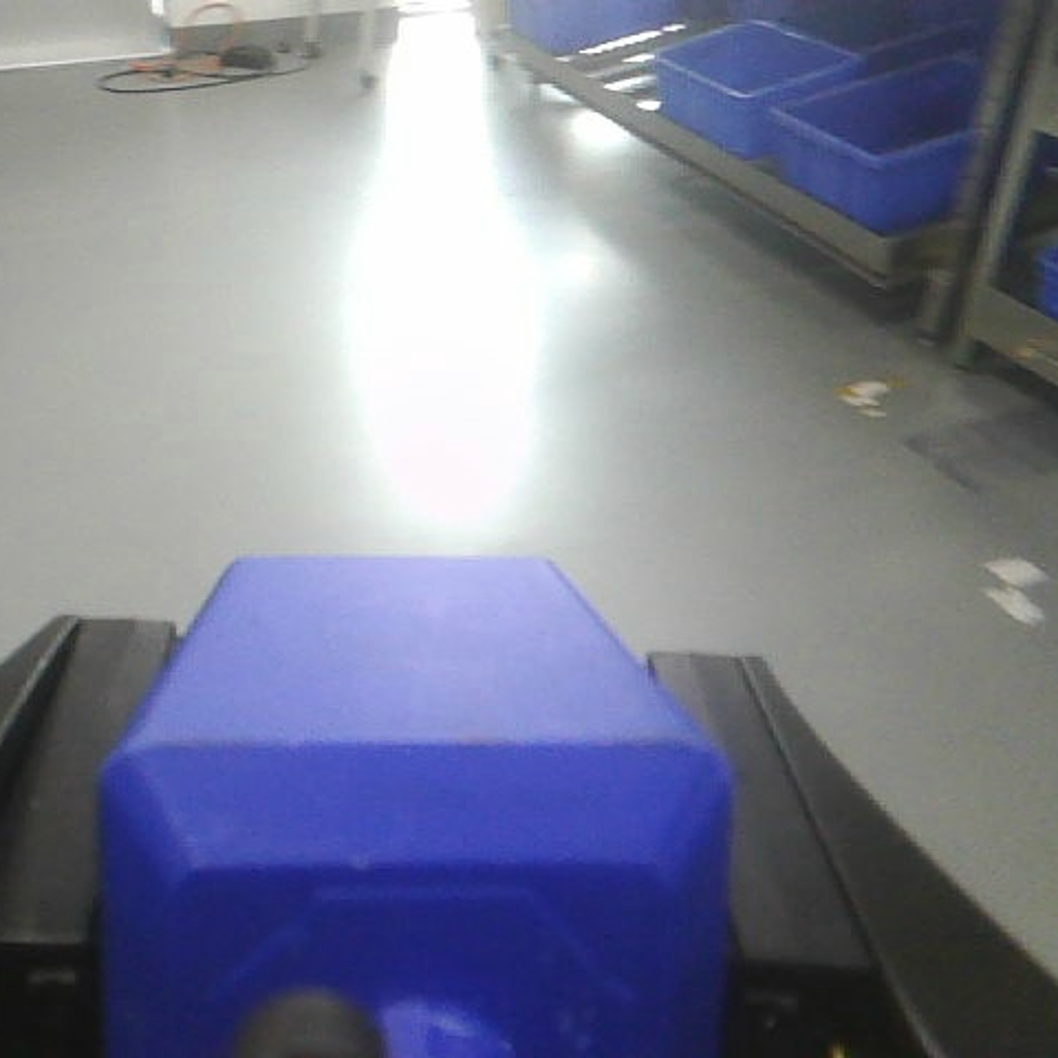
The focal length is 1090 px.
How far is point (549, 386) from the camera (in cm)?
209.1
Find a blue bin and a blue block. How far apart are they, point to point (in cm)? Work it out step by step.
Blue bin: at (721, 78), depth: about 262.0 cm
Blue block: at (402, 787), depth: about 7.7 cm
Gap across the image: about 126.0 cm
Depth gap = 262.0 - 7.7 = 254.3 cm
Distance = sqrt(gap across the image^2 + depth gap^2) = sqrt(126.0^2 + 254.3^2) = 283.8 cm
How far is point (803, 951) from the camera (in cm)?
7.6
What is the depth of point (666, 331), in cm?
225.7
